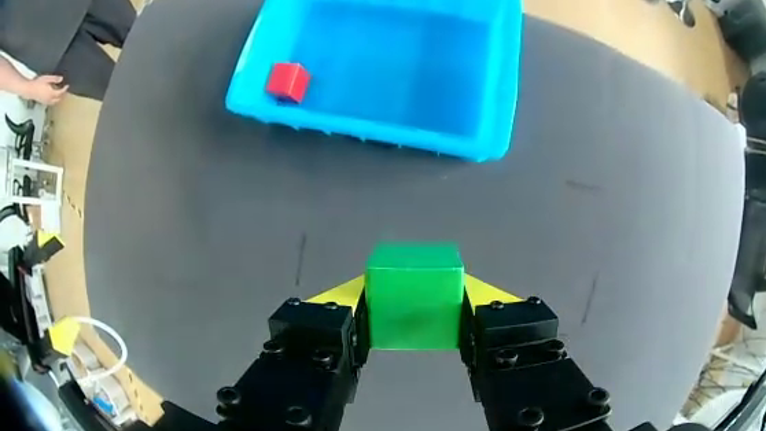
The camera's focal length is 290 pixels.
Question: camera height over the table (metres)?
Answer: about 0.264 m

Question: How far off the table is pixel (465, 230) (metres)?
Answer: about 0.000 m

